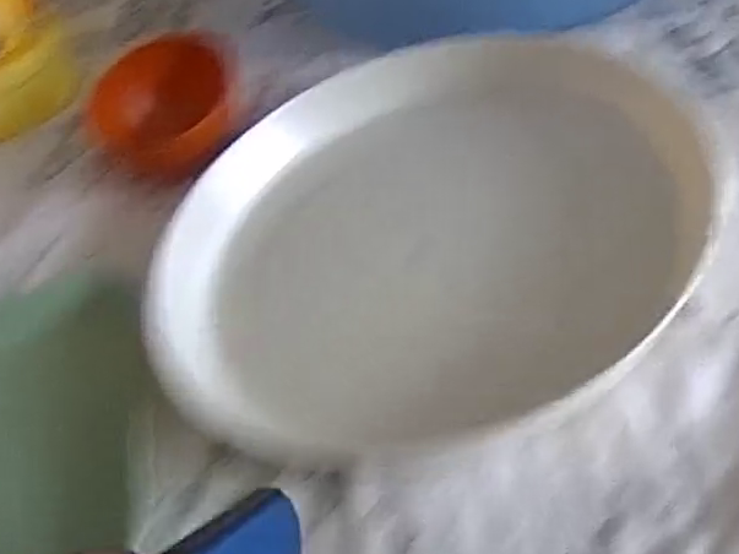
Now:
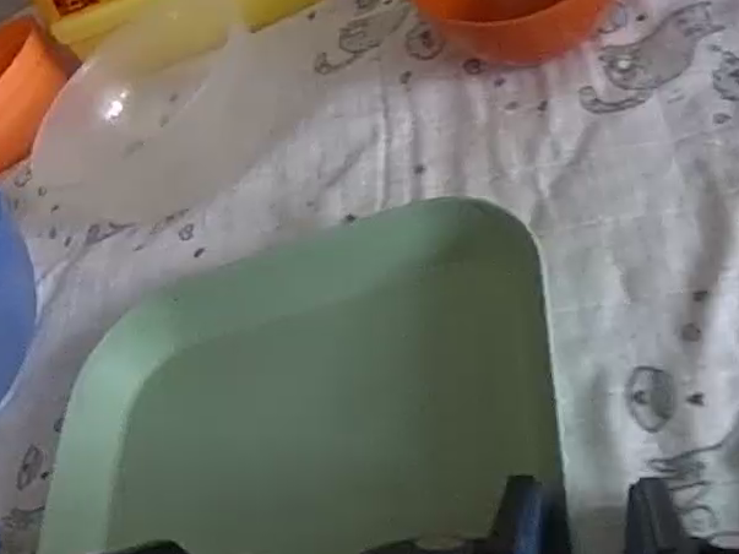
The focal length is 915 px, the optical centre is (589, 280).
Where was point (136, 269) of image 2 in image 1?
out of view
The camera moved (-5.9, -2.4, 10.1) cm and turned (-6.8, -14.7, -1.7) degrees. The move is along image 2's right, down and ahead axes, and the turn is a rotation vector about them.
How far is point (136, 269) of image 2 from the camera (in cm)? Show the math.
In image 1: out of view, so can't triangulate
Estimated depth ≈ 27.0 cm
